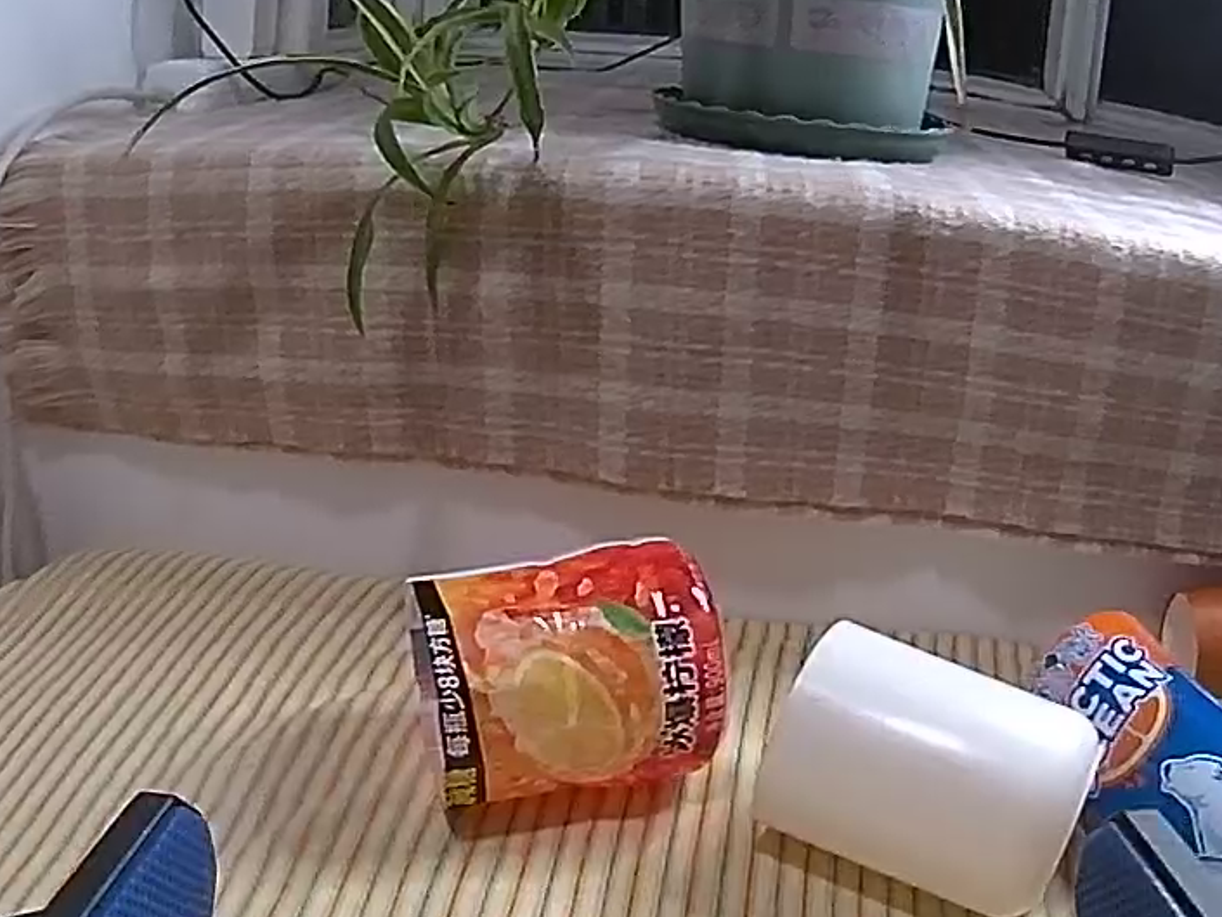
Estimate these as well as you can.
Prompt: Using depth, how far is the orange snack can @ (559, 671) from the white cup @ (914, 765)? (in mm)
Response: 112 mm

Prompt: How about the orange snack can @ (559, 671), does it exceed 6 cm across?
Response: yes

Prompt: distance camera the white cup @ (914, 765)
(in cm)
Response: 31 cm

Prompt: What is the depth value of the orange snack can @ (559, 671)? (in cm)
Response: 33 cm

